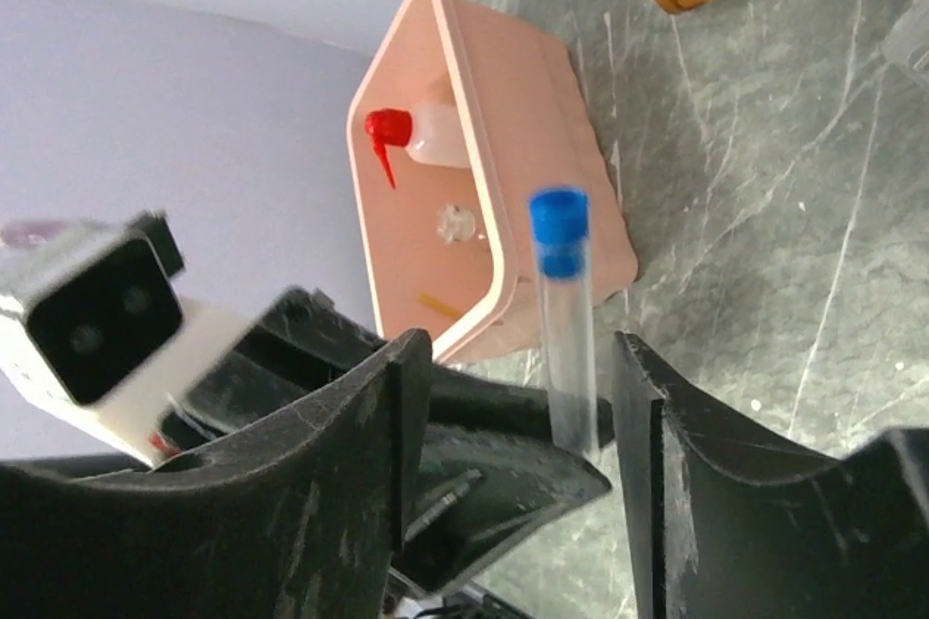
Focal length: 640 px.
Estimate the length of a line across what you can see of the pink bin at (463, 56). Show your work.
Physical span ≈ 23.0 cm
Opposite edges: (357, 199), (589, 121)
Span in the image = √((589 − 357)² + (199 − 121)²) = 245 px
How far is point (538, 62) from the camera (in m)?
0.531
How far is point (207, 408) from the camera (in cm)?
18.0
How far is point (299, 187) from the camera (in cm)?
89.4
